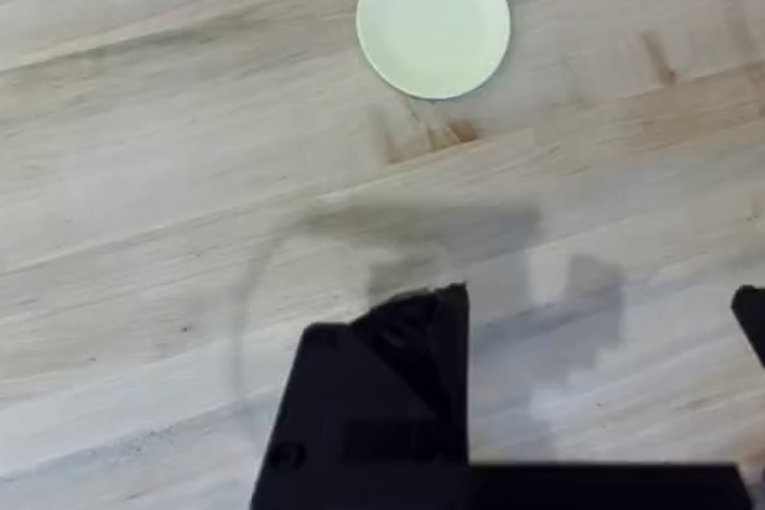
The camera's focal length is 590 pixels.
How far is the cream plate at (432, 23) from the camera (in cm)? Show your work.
Actual span ~ 11.5 cm
Edge pixels: (356, 29), (510, 29)
Span in pixels = 510 - 356 = 154 px
Depth = focal length * actual span / span in pixels = 590 * 11.5 / 154 = 44.1 cm
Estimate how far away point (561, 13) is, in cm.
46.1
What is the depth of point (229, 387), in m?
0.437
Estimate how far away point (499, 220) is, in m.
0.457
